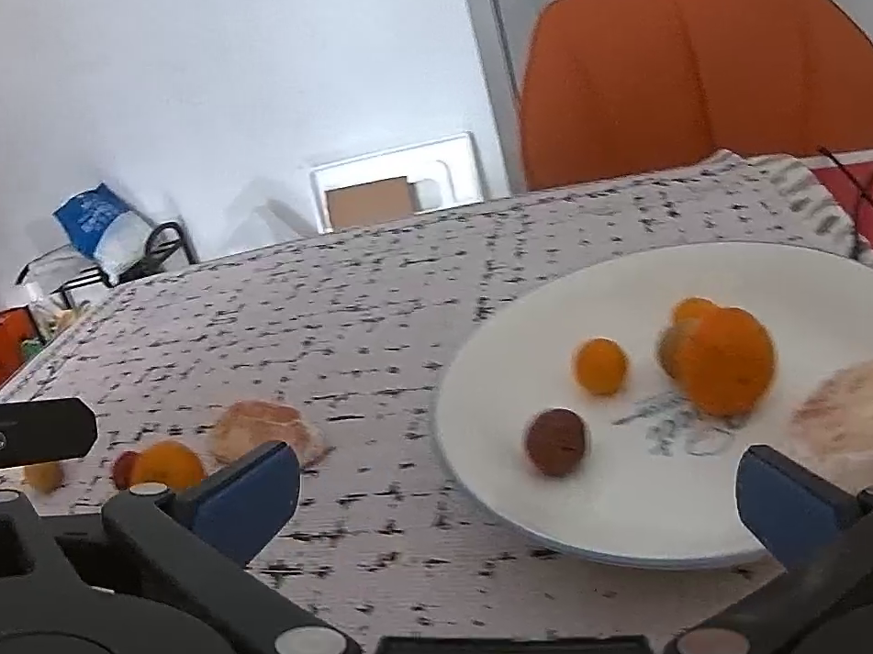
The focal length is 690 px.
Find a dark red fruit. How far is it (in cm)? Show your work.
Position in the image: (557, 441)
Opposite edges: (555, 409), (555, 479)
Size in the image = 479 - 409 = 70 px
True size ≈ 2.7 cm
Depth = focal length × true size / size in the image = 690 × 2.7 / 70 = 26.6 cm
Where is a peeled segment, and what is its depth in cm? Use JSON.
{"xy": [858, 423], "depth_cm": 20.4}
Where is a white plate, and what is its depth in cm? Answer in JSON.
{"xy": [817, 294], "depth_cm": 29.8}
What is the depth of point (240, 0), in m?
1.66
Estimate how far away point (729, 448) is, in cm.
25.6
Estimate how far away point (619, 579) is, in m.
0.22
